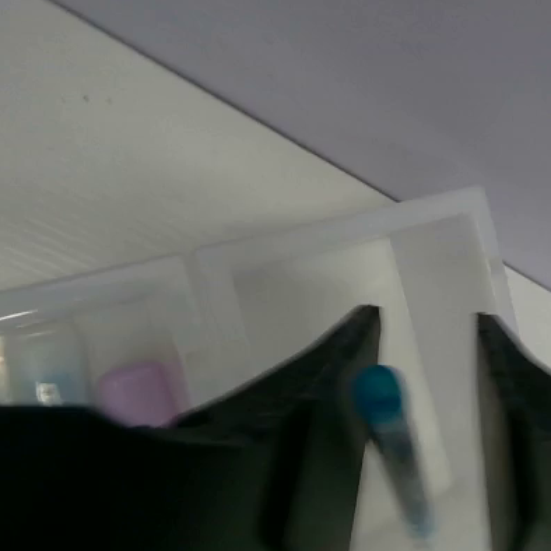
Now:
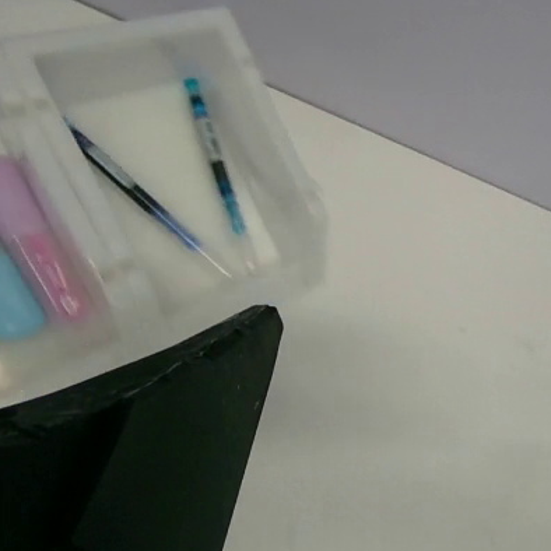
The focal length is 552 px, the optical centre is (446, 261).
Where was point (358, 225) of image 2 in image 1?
hidden
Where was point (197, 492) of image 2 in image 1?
on the gripper
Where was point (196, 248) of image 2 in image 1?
hidden
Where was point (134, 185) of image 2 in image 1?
hidden
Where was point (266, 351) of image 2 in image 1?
on the gripper
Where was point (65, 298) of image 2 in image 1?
out of view
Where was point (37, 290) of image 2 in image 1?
hidden
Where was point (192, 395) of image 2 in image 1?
on the gripper
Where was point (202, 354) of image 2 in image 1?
on the gripper
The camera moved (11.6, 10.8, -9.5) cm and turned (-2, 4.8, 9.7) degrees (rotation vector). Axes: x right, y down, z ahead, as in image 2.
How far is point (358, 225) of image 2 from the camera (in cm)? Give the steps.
In image 1: hidden, so can't triangulate
Depth by eye: about 44.1 cm
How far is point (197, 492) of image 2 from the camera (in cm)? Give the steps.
In image 1: it moves with the camera, so can't triangulate
Depth by eye: about 10.5 cm
